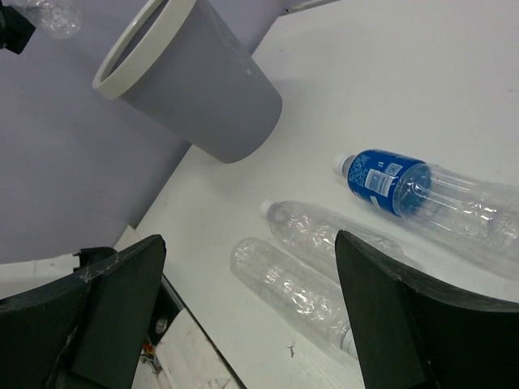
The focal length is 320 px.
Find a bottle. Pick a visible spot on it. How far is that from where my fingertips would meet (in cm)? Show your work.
Where the fingertips would meet: pixel (249, 238), depth ~ 14.9 cm
Bottle: pixel (309, 301), depth ~ 36.0 cm
Forward = object depth - fingertip depth = 36.0 - 14.9 = 21.1 cm
Right of the fingertips ~ 5.9 cm
Down from the fingertips ~ 9.9 cm
Distance = sqrt(forward**2 + right**2 + down**2) = sqrt(21.1**2 + 5.9**2 + 9.9**2) = 24.0 cm
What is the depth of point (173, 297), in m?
0.570
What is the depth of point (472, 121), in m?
0.363
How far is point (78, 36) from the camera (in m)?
0.661
